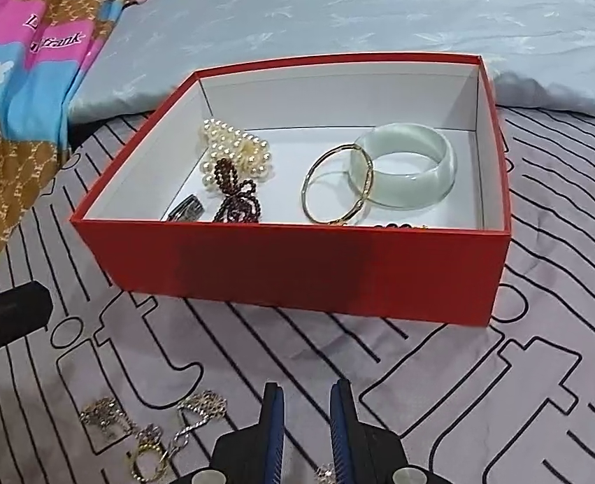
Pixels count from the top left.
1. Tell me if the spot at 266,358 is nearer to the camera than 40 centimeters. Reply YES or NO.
YES
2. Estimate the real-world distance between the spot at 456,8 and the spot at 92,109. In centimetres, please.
Somewhere around 43.1 centimeters.
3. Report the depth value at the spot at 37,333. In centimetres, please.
25.9 centimeters.
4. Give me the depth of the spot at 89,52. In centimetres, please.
Depth: 54.0 centimeters.
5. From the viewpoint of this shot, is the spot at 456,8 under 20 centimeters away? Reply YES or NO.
NO
